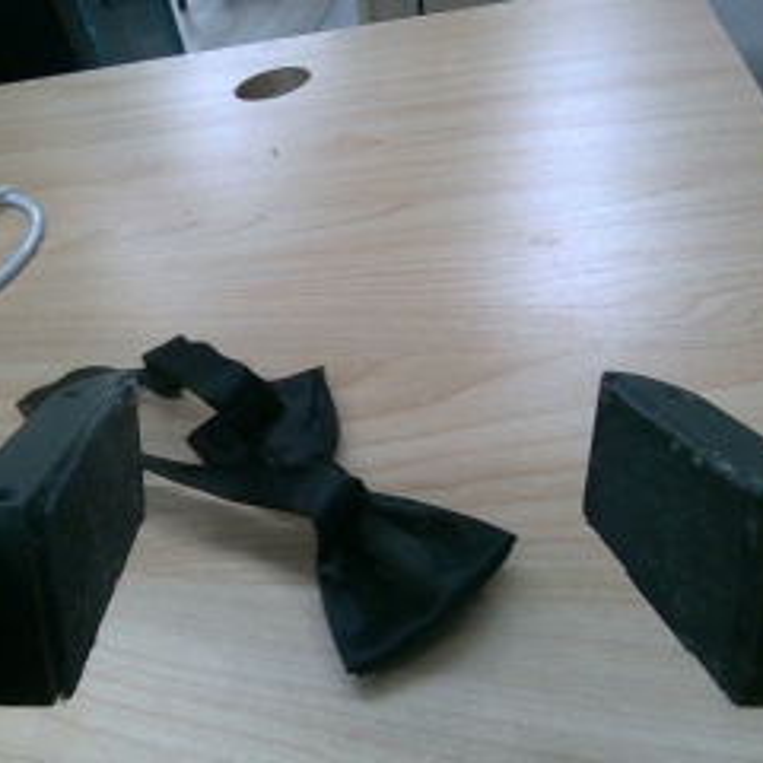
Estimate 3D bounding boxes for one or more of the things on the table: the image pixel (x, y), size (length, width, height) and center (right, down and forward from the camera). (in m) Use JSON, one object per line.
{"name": "black bow tie", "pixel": [389, 570], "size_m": [0.119, 0.055, 0.030], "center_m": [-0.028, 0.021, 0.187]}

